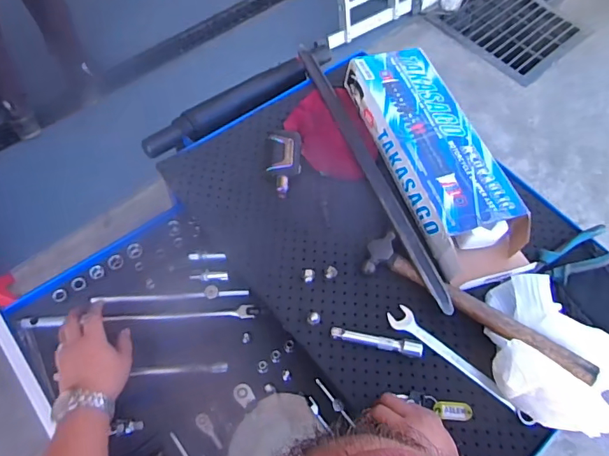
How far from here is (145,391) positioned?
70.4 centimetres

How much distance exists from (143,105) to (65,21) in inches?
17.12

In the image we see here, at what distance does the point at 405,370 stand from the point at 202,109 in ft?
1.90

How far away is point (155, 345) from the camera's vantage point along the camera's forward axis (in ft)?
2.40

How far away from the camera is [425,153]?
755 mm

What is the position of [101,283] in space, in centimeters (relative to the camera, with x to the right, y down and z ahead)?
(-32.5, 8.9, 78.0)

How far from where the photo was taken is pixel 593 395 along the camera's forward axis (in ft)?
1.97

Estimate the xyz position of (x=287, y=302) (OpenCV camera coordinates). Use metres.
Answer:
(-0.024, 0.107, 0.696)

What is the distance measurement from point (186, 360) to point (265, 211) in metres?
0.25

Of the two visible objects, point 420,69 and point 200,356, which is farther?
point 420,69

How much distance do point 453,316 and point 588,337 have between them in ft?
0.57

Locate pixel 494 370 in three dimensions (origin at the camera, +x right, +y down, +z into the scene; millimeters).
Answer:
(251, 189, 644)

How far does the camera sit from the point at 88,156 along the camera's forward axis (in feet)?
6.83

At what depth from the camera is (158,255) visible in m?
0.81

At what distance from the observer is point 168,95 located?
7.115 feet

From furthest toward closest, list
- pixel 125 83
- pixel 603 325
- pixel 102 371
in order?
pixel 125 83
pixel 603 325
pixel 102 371

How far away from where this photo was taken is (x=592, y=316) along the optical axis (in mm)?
712

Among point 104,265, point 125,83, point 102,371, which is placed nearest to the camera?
point 102,371

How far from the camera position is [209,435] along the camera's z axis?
688 mm

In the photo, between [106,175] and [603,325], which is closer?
[603,325]

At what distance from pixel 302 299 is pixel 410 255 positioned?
0.17 m

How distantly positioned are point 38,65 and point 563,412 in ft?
6.52

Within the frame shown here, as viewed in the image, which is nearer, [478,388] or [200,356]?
[478,388]
